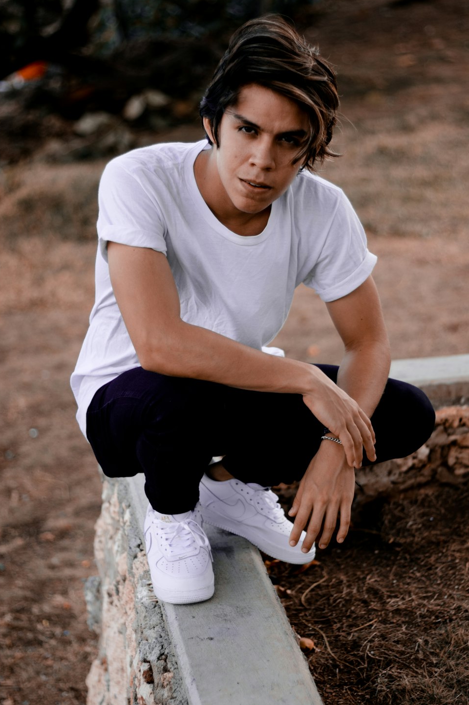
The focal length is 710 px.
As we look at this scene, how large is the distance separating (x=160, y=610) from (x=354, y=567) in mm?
682

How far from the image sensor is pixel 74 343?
14.9ft

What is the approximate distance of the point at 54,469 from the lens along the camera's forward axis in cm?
345

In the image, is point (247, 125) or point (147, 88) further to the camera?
point (147, 88)

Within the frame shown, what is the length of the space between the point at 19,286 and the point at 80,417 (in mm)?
3809

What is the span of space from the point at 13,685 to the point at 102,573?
49 centimetres

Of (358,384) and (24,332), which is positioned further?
(24,332)

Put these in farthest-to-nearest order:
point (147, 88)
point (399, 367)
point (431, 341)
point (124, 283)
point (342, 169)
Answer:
1. point (147, 88)
2. point (342, 169)
3. point (431, 341)
4. point (399, 367)
5. point (124, 283)

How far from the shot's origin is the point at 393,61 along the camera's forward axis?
374 inches

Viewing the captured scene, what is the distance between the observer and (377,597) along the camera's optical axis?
1.88 m

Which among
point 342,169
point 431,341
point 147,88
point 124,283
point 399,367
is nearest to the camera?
point 124,283

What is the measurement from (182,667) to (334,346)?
3099mm

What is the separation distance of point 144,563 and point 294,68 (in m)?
1.18

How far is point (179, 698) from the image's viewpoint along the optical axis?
4.41ft

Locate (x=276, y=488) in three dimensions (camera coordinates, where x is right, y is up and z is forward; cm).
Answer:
(13, -42, 220)

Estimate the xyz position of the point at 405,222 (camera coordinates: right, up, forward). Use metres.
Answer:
(1.44, 1.10, 5.93)

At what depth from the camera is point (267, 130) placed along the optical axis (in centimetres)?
150

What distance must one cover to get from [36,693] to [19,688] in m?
0.06

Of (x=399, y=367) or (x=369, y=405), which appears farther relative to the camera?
(x=399, y=367)

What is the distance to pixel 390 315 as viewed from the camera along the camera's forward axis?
15.2 ft

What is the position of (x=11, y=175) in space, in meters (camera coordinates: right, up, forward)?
(-2.26, 1.79, 7.15)

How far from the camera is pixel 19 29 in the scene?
7488mm

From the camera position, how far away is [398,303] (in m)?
4.78
